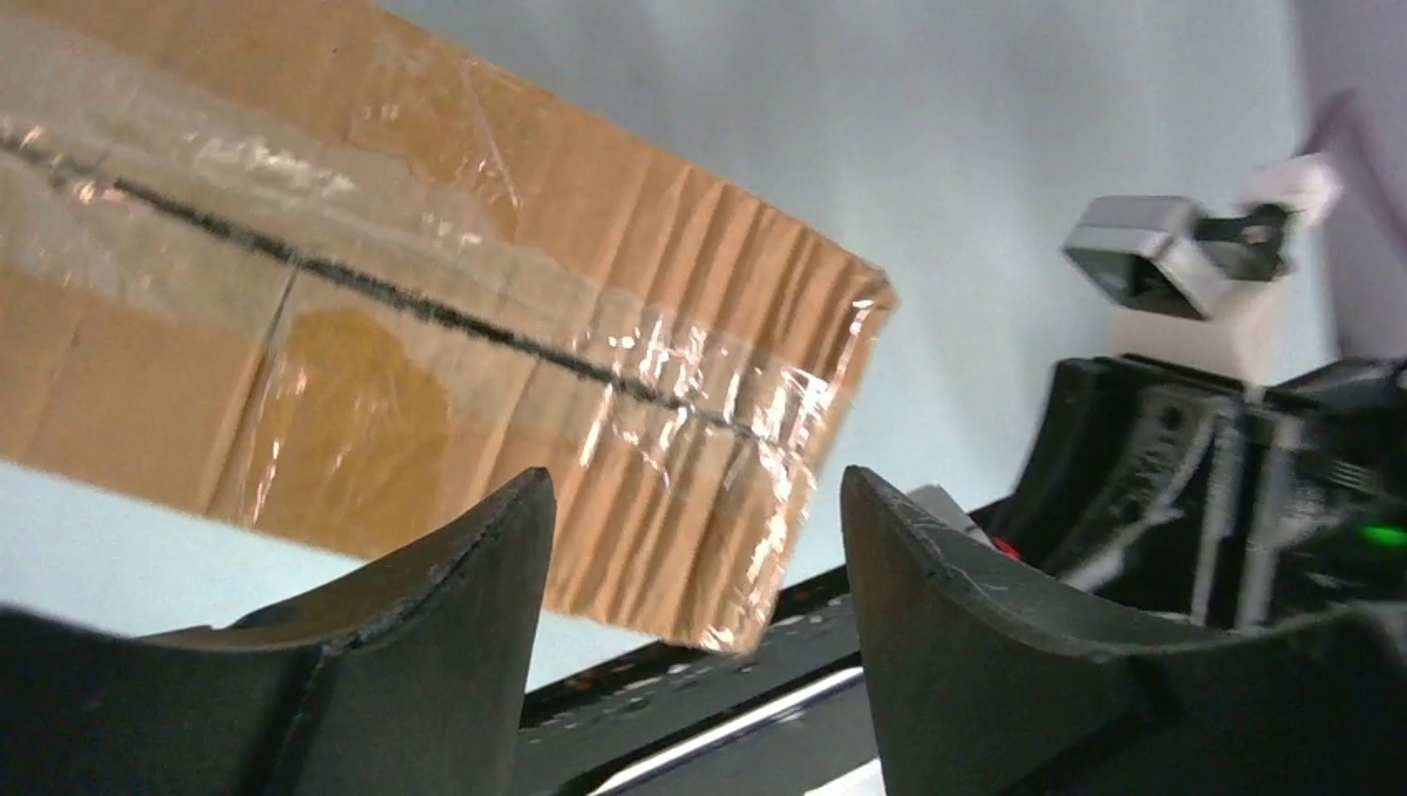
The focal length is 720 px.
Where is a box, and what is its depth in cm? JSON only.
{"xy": [379, 289], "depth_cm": 18.1}
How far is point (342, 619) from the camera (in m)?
0.07
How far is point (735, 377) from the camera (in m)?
0.22
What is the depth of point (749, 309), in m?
0.22
